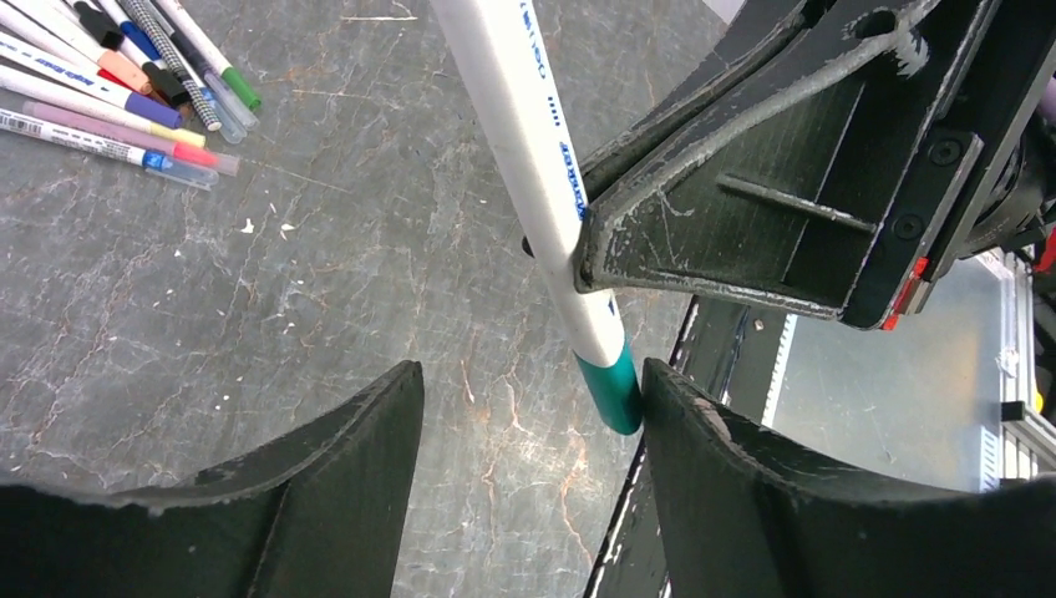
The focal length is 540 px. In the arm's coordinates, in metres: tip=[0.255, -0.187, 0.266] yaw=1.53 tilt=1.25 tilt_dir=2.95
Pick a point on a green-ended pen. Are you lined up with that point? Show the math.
Green-ended pen: at (222, 62)
Going straight down, the gripper lands at: (529, 367)
Offset right in the picture: about -0.142 m
Offset up in the picture: about 0.264 m
Picture right, in the arm's axes = (cos(yaw), sin(yaw)) = (cos(1.53), sin(1.53)) = (0.041, 0.999)
Picture up, in the arm's axes = (-sin(yaw), cos(yaw)) = (-0.999, 0.041)
Move = offset right * picture right + offset up * picture up = -0.142 * (0.041, 0.999) + 0.264 * (-0.999, 0.041) = (-0.270, -0.131) m
Target = tip + move = (0.255, -0.187) + (-0.270, -0.131) = (-0.015, -0.318) m
Distance to move = sqrt((-0.270)^2 + (-0.131)^2) = 0.300 m
Lined up (within 0.02 m)? 0.300 >= 0.02, so no
